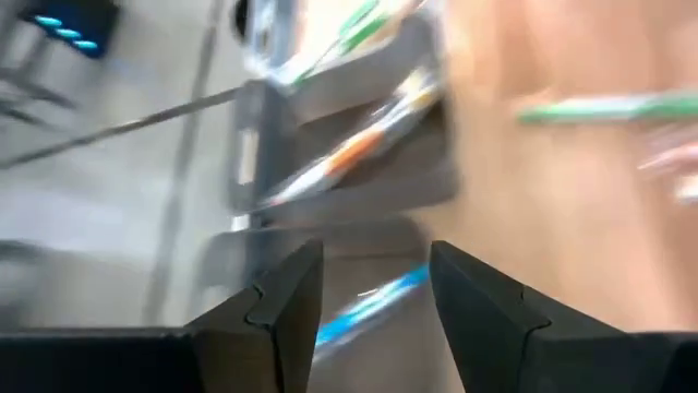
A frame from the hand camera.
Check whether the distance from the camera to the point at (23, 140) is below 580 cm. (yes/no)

Yes

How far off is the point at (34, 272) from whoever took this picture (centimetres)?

Roughly 244.1 cm

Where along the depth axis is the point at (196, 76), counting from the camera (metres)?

Roughly 2.268 m

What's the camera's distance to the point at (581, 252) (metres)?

Roughly 0.245 m

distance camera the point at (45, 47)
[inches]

Roughly 117.7 in

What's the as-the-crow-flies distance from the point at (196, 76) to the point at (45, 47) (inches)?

Roughly 72.7 in

